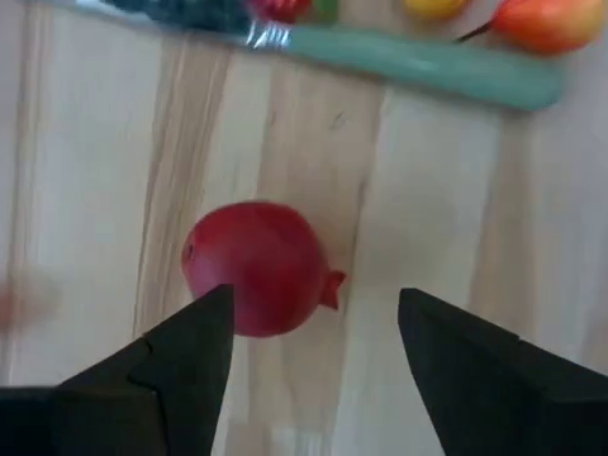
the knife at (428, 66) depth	14.7 centimeters
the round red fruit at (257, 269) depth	12.3 centimeters
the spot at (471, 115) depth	15.6 centimeters
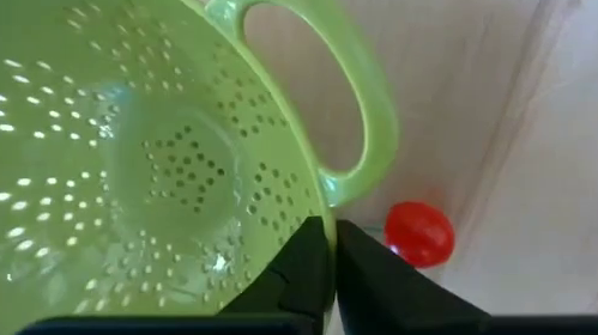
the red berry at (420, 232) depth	13.4 centimeters
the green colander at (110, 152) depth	15.2 centimeters
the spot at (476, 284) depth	15.2 centimeters
